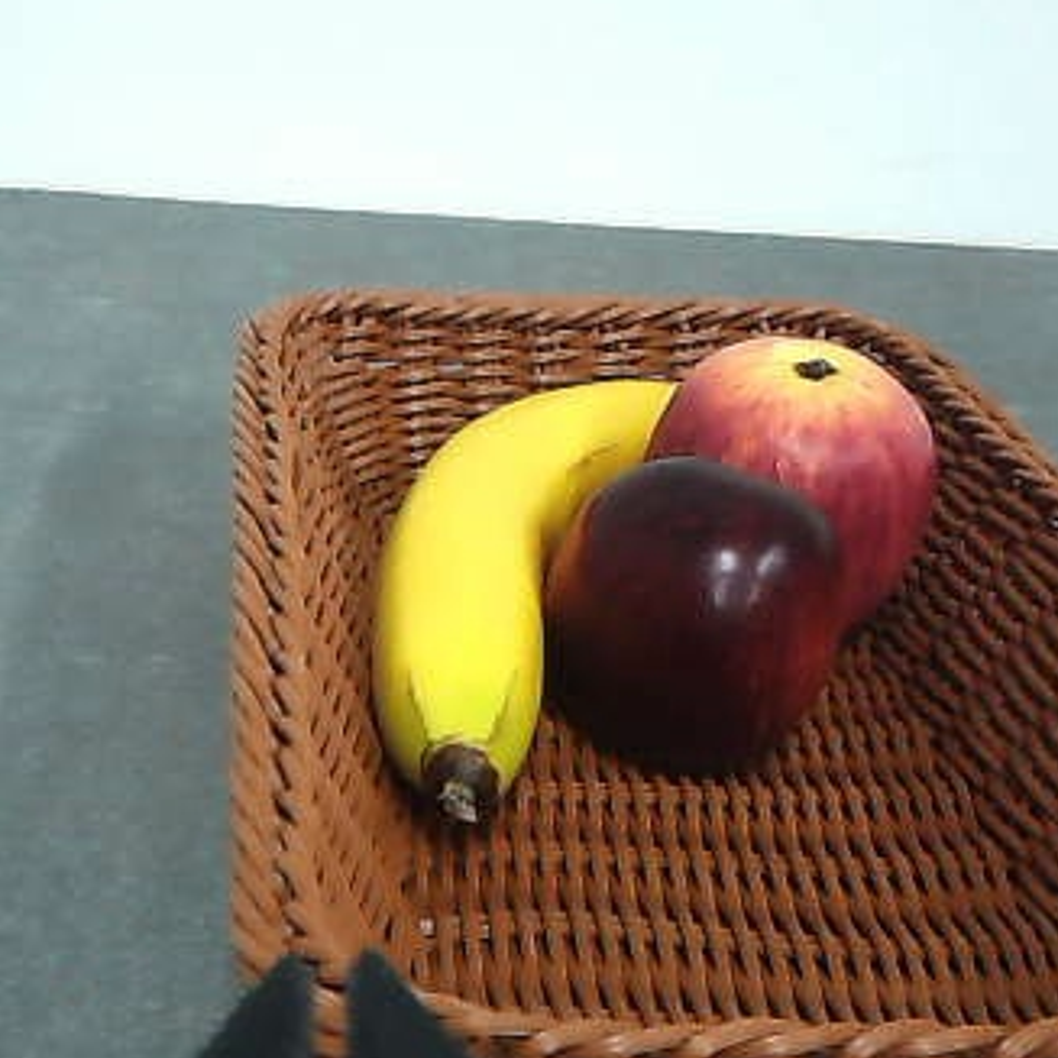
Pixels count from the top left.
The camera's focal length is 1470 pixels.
If this photo were flipped horizontally, which side of the banana would the red-orange apple-like fruit at (690, 580) appear on, right or left? Answer: left
Suppose the banana and the red-orange apple-like fruit at (690, 580) switched positions. On which side of the banana would the red-orange apple-like fruit at (690, 580) then be, right or left? Answer: left
